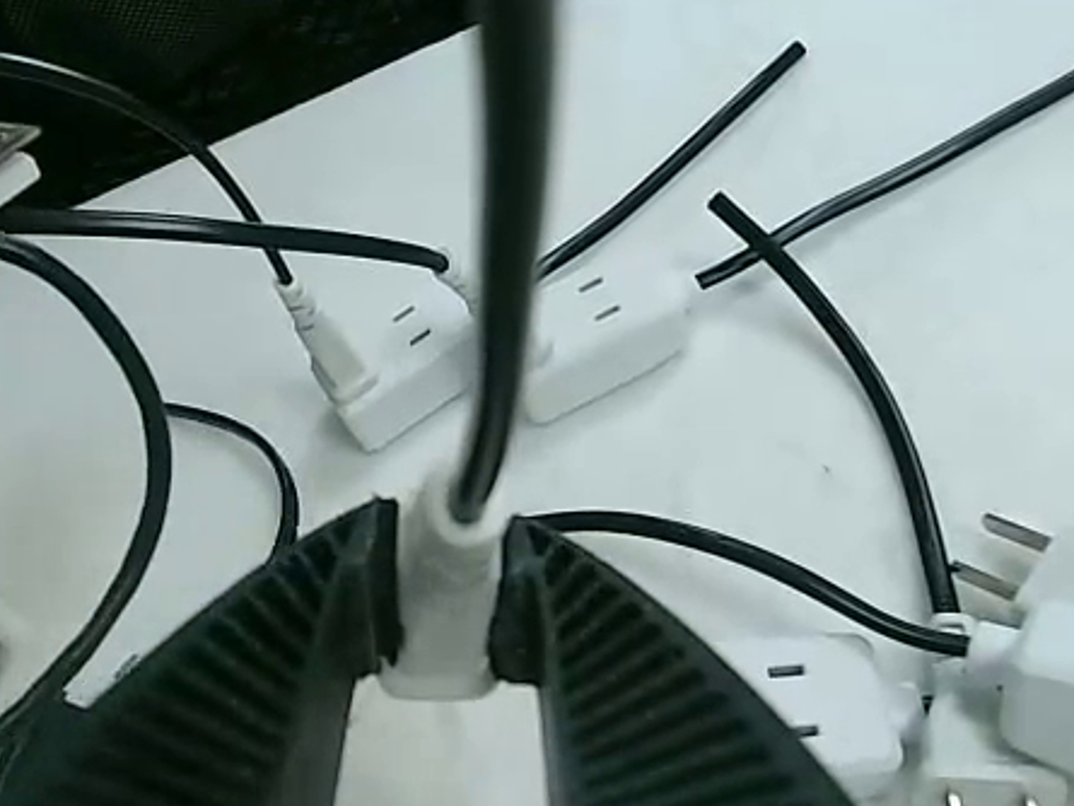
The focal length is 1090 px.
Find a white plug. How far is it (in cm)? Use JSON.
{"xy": [442, 643], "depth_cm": 12.7}
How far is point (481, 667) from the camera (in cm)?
12.8
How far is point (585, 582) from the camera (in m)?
0.115
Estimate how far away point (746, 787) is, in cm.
8.7
